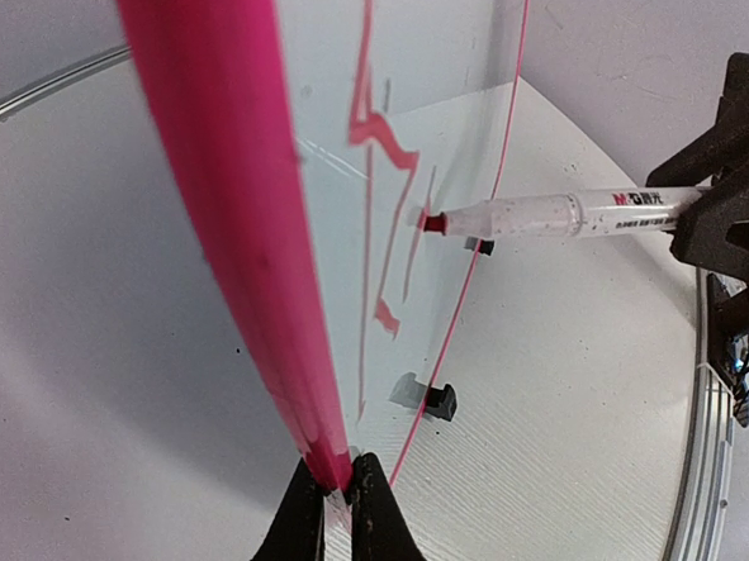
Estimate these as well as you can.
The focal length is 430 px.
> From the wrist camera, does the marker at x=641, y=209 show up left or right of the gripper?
Right.
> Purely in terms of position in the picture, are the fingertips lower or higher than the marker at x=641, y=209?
Lower.
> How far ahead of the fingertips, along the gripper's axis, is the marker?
1.4 cm.
